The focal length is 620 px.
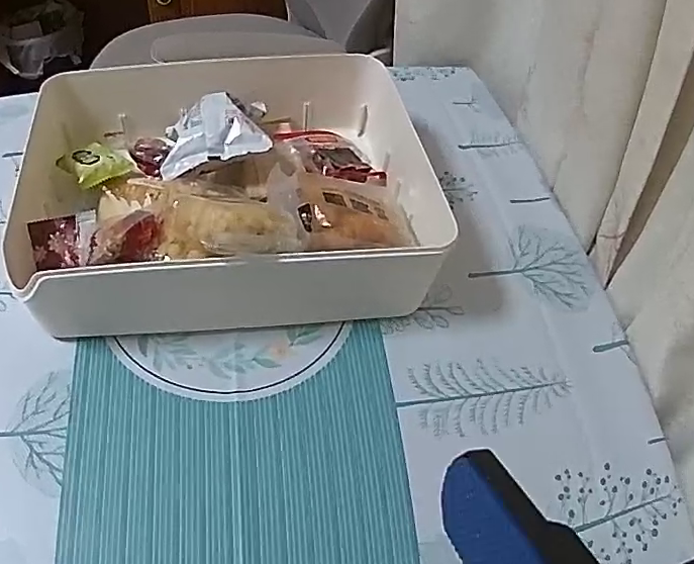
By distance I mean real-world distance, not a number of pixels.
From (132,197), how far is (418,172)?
229 millimetres

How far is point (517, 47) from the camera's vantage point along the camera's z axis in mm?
632

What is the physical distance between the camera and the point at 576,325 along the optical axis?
0.500 metres

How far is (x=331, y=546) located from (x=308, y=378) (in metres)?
0.122

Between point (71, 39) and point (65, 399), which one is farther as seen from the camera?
point (71, 39)

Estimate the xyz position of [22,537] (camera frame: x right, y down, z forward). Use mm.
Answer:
(-195, 165, 330)

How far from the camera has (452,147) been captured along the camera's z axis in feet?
2.047

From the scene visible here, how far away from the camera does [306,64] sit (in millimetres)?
550

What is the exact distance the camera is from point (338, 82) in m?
0.571

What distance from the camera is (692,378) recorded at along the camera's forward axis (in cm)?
41.6

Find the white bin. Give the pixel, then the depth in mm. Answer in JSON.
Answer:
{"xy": [78, 301], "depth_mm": 387}

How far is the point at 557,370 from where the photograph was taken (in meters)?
0.470

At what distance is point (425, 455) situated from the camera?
1.351 ft

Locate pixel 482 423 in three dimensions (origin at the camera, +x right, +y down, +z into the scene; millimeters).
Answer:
(100, 98, 433)

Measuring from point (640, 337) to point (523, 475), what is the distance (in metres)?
0.162

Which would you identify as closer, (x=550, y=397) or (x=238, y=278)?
(x=238, y=278)

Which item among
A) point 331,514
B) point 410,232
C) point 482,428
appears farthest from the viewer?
point 410,232

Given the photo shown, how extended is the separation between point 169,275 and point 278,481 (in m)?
0.150
